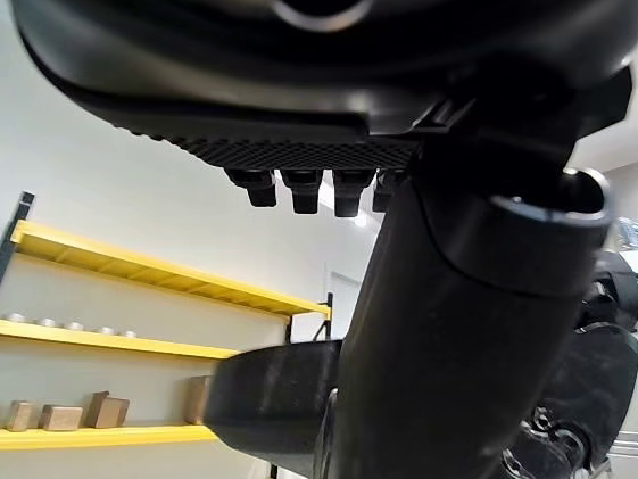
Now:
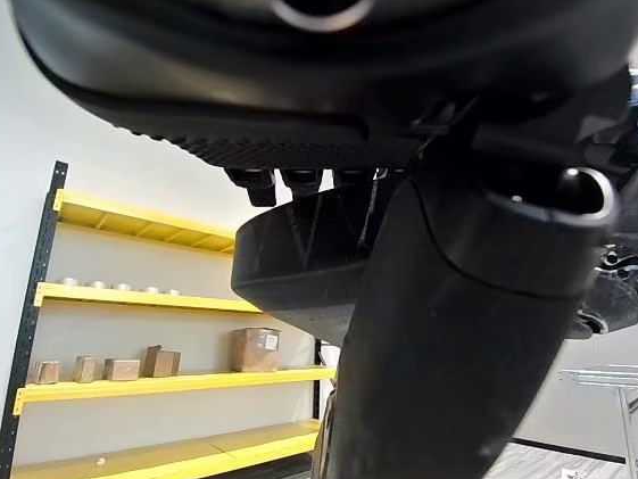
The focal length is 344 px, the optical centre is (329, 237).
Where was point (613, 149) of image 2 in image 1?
hidden
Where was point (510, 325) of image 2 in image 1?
on the gripper
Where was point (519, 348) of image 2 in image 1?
on the gripper
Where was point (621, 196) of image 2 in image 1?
hidden
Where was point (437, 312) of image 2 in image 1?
on the gripper
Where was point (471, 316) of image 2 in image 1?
on the gripper
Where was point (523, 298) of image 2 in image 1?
on the gripper
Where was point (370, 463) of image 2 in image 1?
on the gripper
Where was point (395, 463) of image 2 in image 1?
on the gripper
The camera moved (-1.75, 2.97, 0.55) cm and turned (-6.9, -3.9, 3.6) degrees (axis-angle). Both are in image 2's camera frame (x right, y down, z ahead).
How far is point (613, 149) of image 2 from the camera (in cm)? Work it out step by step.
Same point in image 1: hidden, so can't triangulate
Depth by eye ~ 17.9 cm
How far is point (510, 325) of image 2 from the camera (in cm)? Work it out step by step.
Same point in image 1: it moves with the camera, so can't triangulate
Depth by eye ~ 7.4 cm
